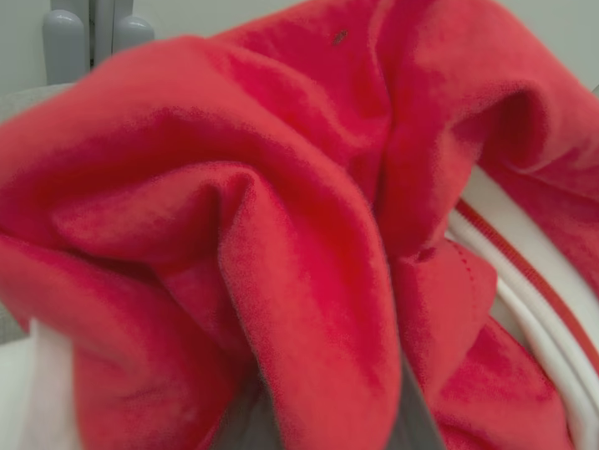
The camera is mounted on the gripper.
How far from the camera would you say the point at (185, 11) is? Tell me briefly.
Estimated at 457 millimetres.
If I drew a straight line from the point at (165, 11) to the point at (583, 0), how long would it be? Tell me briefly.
Roughly 645 millimetres.
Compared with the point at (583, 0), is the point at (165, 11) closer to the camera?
Yep.
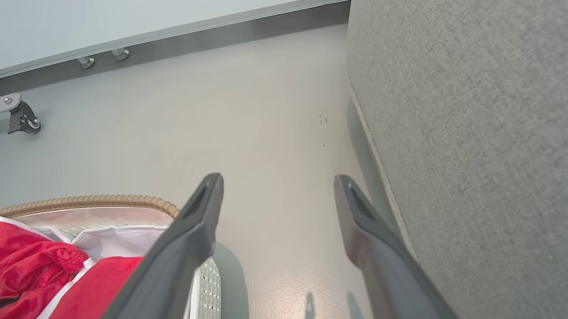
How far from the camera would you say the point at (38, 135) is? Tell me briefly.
Estimated at 558 millimetres.
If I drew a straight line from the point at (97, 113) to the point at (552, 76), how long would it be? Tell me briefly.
Roughly 682 millimetres.
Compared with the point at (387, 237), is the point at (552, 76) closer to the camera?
Nope.
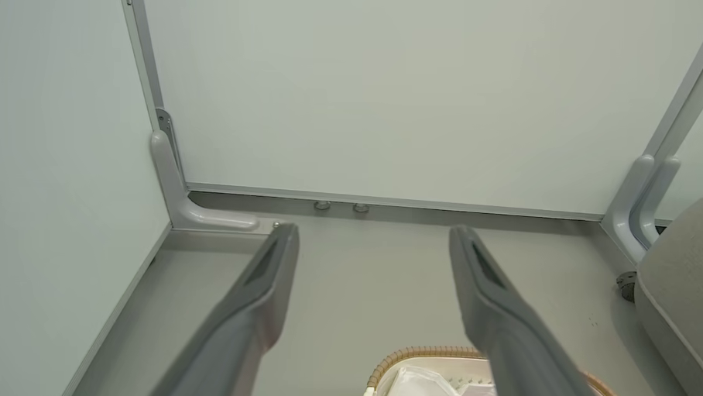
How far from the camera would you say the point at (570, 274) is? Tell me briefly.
Estimated at 777 millimetres.
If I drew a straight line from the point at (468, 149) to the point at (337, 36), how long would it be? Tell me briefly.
Roughly 327 millimetres.
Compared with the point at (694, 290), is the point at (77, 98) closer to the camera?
Yep.
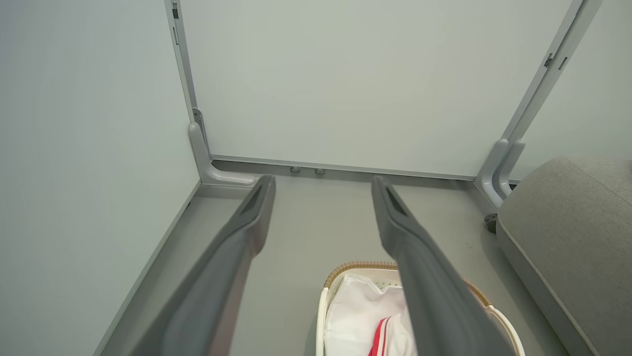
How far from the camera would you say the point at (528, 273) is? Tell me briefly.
Estimated at 531 millimetres.
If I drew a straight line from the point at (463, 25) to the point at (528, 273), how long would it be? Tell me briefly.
Roughly 611 millimetres.
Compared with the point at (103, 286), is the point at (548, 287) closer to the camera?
Nope.
